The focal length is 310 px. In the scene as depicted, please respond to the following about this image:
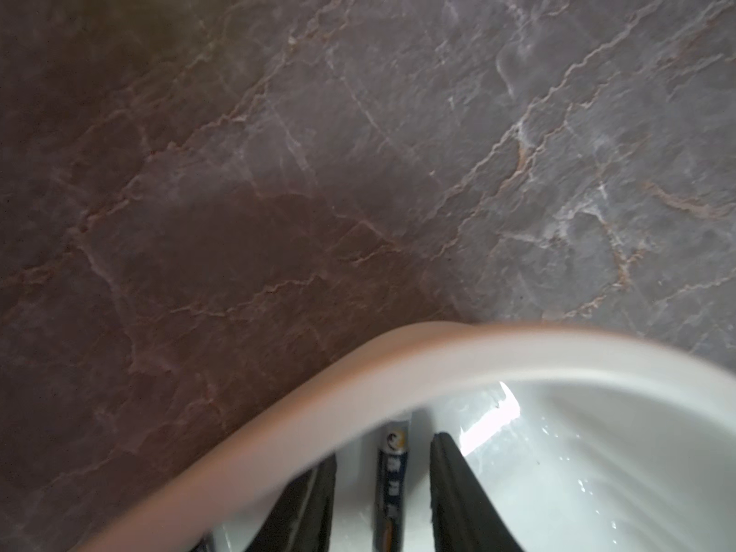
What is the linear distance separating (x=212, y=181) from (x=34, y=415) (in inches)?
3.48

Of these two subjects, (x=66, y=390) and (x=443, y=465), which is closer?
(x=443, y=465)

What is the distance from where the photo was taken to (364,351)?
97 mm

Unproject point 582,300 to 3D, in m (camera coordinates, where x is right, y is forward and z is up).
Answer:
(0.070, 0.098, -0.008)

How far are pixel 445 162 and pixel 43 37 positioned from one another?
0.124 metres

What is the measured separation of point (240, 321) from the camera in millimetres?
100

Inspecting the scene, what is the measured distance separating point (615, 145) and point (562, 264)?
3.9 cm

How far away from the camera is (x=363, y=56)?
95mm

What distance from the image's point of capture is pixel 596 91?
9.4cm

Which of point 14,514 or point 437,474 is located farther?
point 14,514

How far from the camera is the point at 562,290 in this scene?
3.84 inches

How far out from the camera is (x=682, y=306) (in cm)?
9.7

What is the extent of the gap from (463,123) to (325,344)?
78mm

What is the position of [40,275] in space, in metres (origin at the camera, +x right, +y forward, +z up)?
(-0.100, 0.100, 0.000)

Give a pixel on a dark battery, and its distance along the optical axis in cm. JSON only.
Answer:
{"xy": [390, 478], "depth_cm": 9.6}

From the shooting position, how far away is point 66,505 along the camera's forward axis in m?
0.103

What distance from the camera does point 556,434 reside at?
0.092 m
